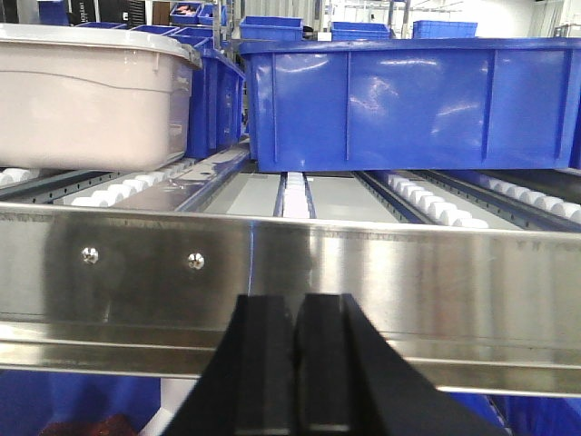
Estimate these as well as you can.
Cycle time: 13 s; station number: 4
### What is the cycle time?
The cycle time is 13 s.

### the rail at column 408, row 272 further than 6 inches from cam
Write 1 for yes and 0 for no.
1

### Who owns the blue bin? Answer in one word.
Unknown

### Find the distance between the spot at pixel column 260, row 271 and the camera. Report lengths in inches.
~9.4 inches.

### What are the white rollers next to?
The white rollers are next to the metal rails.

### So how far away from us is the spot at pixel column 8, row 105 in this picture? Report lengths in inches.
~19.0 inches.

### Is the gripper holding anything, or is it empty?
The gripper looks empty.

